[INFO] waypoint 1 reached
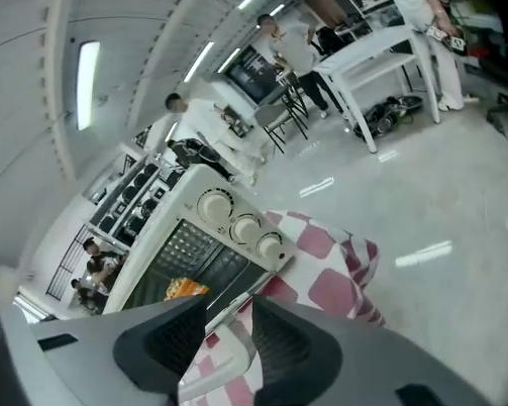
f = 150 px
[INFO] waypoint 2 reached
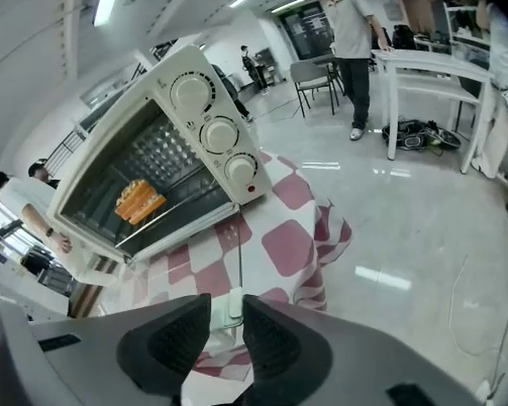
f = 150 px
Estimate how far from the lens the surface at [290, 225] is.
0.24 m

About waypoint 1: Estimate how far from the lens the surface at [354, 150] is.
1.38 m

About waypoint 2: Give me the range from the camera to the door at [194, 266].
0.26 m

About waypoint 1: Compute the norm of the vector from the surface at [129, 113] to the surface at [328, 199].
4.19 m

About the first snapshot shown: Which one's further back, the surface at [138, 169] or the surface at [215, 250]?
The surface at [138, 169]

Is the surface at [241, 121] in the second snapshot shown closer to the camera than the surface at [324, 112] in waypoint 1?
Yes

